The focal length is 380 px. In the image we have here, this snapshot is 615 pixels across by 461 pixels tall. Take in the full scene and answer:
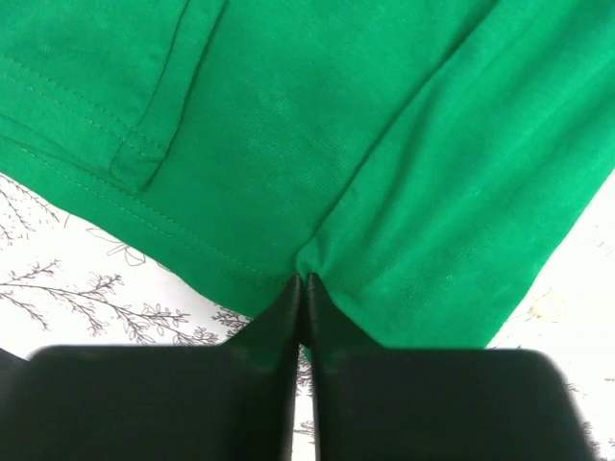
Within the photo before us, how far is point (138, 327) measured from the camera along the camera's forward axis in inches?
6.57

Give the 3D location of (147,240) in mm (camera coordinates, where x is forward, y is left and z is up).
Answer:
(150, 64, -2)

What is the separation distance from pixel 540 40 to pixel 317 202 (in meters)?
0.089

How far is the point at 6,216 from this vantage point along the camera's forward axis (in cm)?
15.2

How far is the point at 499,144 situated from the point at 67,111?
152 mm

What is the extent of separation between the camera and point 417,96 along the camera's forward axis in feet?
0.419

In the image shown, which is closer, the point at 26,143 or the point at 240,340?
the point at 240,340

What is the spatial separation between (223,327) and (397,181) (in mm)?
96

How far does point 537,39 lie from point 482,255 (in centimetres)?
7.4

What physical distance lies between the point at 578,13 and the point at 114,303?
7.89 inches

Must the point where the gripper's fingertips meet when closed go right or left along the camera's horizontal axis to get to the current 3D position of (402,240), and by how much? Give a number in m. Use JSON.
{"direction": "right", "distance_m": 0.037}

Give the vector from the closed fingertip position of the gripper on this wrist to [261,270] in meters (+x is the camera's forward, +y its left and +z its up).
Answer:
(0.004, 0.017, 0.005)

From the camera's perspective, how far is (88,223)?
15.2cm

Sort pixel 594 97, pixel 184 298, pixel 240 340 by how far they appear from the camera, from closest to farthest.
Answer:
pixel 240 340 → pixel 594 97 → pixel 184 298

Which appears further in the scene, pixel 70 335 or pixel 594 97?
pixel 70 335

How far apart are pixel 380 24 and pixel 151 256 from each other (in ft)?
0.395

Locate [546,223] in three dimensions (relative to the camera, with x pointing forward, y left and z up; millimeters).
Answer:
(137, -87, 4)

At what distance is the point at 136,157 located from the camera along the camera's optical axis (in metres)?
0.138

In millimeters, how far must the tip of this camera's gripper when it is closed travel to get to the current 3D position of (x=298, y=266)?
7

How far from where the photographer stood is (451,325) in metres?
0.153

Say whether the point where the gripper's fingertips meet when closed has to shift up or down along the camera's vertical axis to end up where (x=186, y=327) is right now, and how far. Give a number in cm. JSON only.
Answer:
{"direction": "down", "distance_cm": 2.2}

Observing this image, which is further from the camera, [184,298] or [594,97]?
[184,298]

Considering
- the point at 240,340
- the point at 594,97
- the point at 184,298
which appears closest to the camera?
the point at 240,340

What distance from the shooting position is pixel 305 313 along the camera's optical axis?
112 millimetres

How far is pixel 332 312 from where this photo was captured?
10.4cm

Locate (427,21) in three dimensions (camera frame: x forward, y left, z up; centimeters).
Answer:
(12.2, -3.9, 6.9)

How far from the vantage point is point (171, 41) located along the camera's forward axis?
12.5 cm
